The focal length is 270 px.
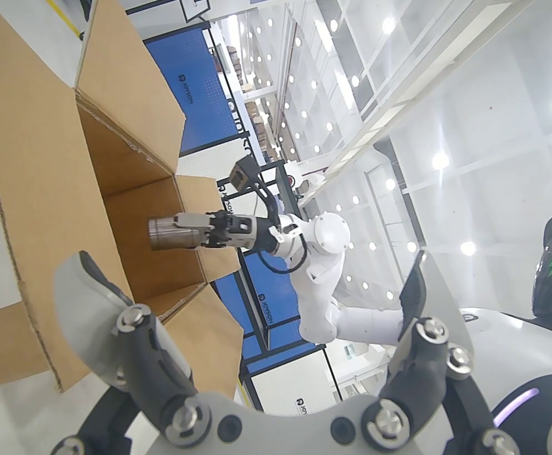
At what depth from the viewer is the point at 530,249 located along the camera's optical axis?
371.9 centimetres

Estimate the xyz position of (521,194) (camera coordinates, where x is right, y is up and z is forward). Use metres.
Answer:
(3.754, 0.514, 3.782)

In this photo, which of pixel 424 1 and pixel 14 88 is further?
pixel 424 1

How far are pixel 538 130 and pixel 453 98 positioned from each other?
4.957 feet

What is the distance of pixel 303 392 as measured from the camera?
3.156 m

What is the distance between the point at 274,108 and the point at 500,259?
620.8 cm

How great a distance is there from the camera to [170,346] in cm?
7.9

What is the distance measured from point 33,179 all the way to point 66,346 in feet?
0.295

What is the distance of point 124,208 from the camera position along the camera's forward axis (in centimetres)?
53.2

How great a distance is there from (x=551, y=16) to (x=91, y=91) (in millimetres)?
5528

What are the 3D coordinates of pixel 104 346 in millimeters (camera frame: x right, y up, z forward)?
(-52, -36, 78)

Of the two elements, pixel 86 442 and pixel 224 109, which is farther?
pixel 224 109

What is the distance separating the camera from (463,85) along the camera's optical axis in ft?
14.302

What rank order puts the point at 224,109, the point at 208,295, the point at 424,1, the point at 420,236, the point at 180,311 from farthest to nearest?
the point at 420,236, the point at 424,1, the point at 224,109, the point at 208,295, the point at 180,311

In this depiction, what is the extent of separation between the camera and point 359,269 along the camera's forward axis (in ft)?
23.417

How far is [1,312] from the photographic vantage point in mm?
233

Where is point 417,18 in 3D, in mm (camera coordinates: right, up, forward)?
(2274, 3370, 4150)

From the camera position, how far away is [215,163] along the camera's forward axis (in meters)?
3.209

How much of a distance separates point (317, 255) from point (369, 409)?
409 mm

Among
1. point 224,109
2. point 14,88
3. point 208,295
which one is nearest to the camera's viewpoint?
point 14,88

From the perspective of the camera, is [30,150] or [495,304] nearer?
[30,150]

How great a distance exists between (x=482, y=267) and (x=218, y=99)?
16.409 ft

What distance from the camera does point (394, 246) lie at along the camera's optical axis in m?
6.172
